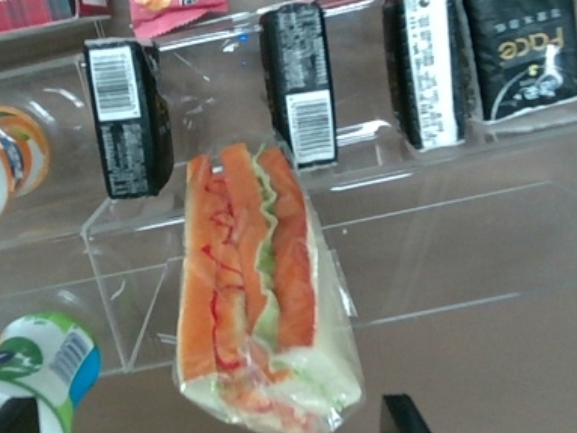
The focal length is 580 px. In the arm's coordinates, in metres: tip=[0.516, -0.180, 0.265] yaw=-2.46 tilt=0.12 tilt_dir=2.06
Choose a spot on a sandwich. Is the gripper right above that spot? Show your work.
Sandwich: pixel (253, 291)
Going straight down, the gripper lands at: (223, 349)
Error right in the image ≈ 0.009 m
Error up in the image ≈ 0.012 m
Image right, in the arm's axes = (cos(yaw), sin(yaw)) = (cos(-2.46), sin(-2.46)) = (-0.777, -0.630)
Image up, in the arm's axes = (-sin(yaw), cos(yaw)) = (0.630, -0.777)
Move = error right · image right + error up · image up = 0.009 · (-0.777, -0.630) + 0.012 · (0.630, -0.777) = (0.001, -0.015) m
New position = tip + move = (0.516, -0.180) + (0.001, -0.015) = (0.517, -0.195) m
Distance to move = √(0.001² + (-0.015)²) = 0.015 m
Lined up (within 0.02 m)? 0.015 < 0.02, so yes
